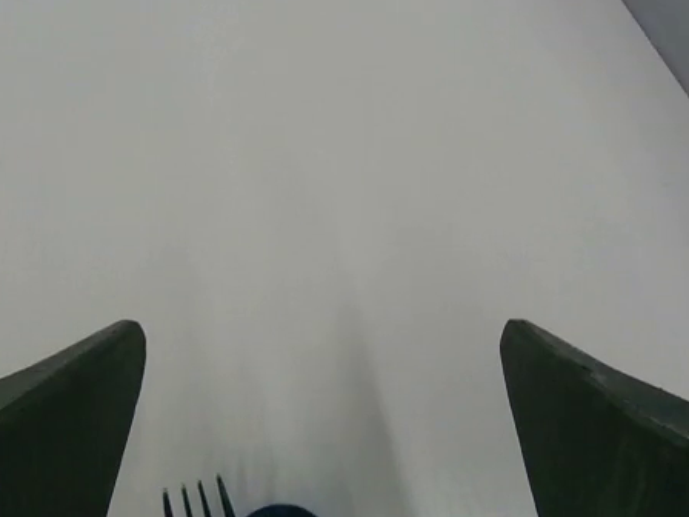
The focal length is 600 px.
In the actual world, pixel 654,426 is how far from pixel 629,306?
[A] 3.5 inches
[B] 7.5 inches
[B]
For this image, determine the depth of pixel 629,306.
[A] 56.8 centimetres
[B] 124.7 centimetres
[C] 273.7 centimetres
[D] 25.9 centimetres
[D]
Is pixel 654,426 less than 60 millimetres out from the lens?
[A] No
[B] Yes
[A]
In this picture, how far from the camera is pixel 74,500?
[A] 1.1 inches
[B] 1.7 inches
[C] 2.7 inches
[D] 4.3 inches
[D]
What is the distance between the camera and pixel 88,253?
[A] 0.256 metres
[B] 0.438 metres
[A]
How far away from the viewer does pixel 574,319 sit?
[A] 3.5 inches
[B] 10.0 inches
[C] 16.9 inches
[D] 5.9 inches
[B]
